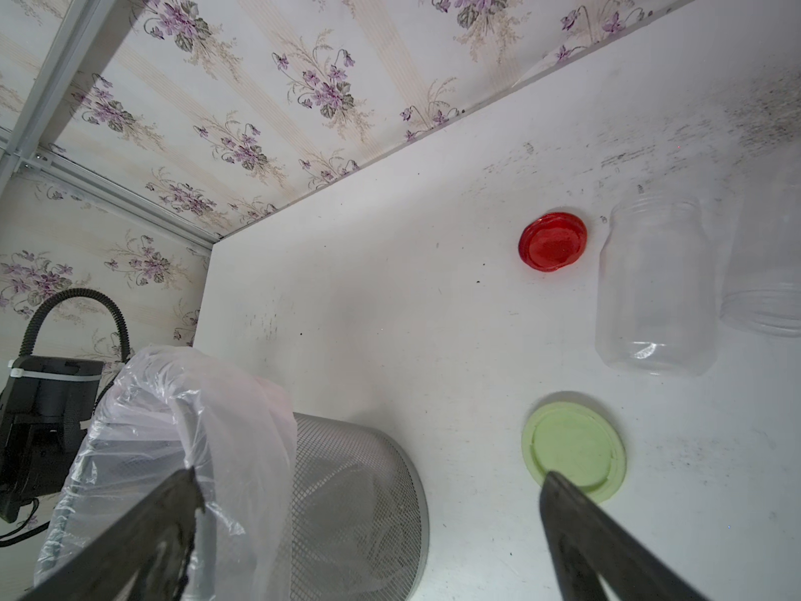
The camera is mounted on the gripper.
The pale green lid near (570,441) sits 291 millimetres from the gripper's fingertips.
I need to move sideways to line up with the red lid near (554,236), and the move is 202 millimetres right.
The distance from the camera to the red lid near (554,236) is 367 millimetres.
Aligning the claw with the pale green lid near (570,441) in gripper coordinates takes 185 millimetres right and 158 millimetres down.
